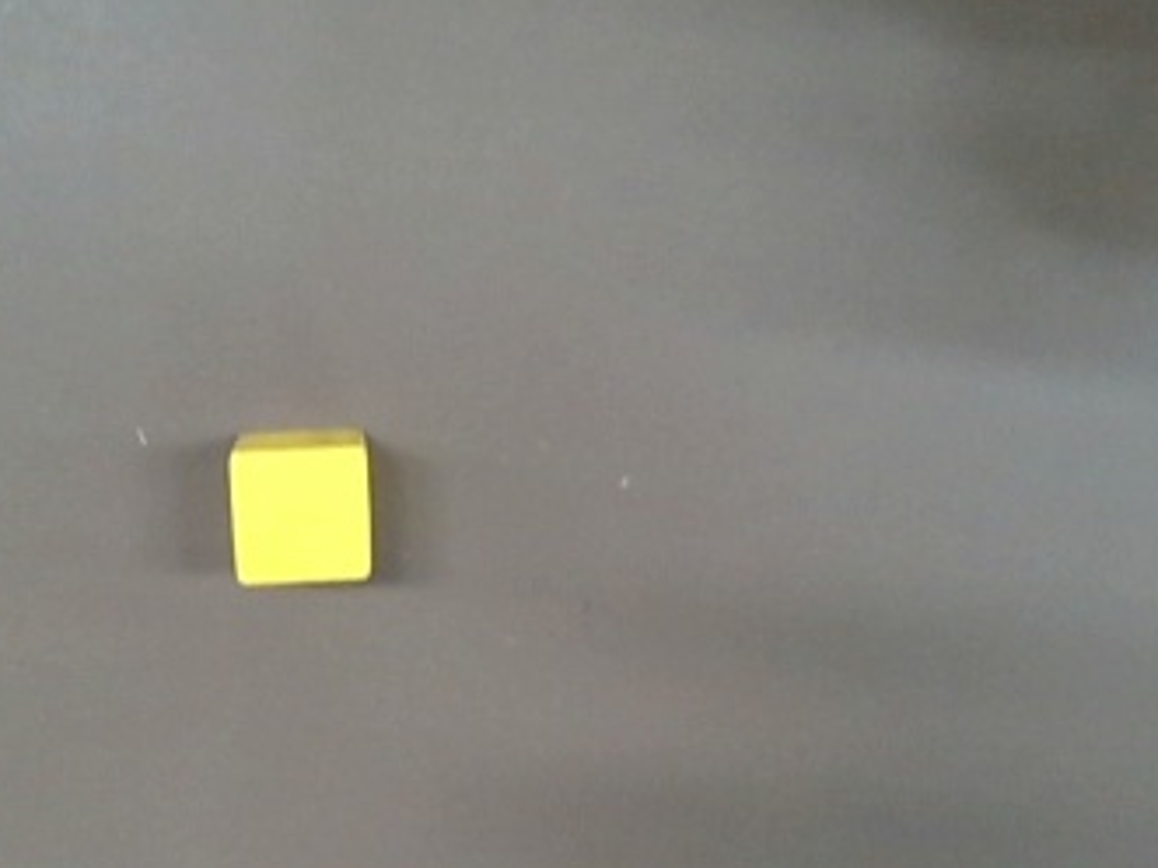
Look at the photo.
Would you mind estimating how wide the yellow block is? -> ~0.049m
